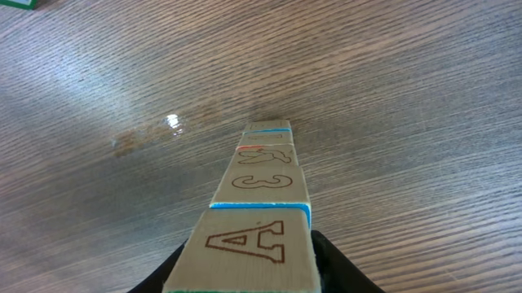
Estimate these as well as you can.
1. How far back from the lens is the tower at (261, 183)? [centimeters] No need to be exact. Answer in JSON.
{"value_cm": 9}
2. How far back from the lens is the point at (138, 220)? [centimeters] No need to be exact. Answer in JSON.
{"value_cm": 22}
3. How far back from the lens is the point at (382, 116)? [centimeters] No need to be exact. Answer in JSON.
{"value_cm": 18}
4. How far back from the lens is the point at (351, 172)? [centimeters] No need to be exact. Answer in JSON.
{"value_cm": 20}
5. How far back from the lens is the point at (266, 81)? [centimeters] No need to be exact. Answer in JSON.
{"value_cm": 18}
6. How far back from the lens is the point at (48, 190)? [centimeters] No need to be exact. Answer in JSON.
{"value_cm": 22}
